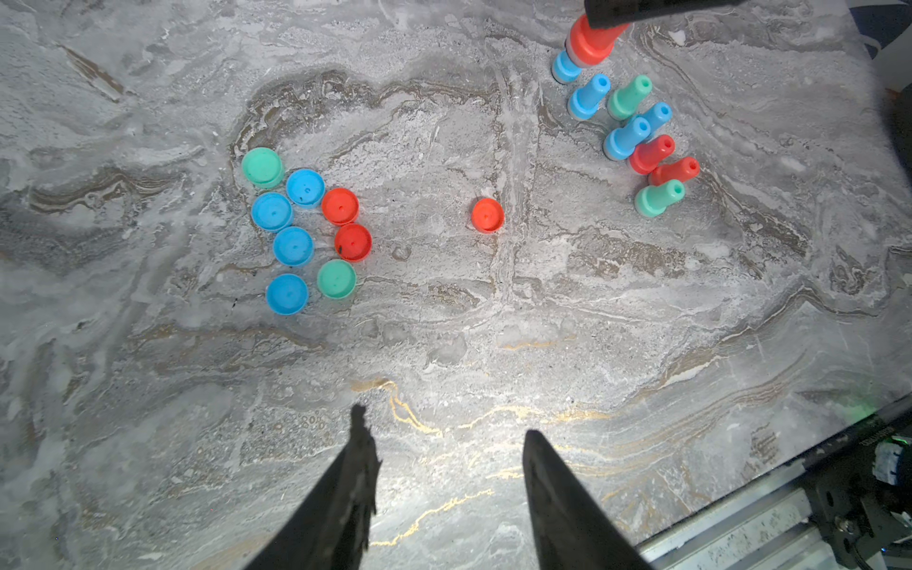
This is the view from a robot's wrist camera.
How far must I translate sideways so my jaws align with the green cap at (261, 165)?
left by 13.4 cm

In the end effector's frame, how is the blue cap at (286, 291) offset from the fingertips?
left by 11.2 cm; down by 2.4 cm; forward by 12.7 cm

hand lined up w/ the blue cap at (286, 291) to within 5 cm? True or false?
false

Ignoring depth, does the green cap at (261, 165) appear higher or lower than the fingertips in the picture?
higher

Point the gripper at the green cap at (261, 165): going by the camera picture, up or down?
up

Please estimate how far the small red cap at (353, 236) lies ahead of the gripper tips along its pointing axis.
around 15.7 cm

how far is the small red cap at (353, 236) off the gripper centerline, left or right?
left by 7.0 cm

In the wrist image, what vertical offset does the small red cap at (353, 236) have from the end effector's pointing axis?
up by 0.2 cm

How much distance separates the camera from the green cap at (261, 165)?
around 22.9 cm

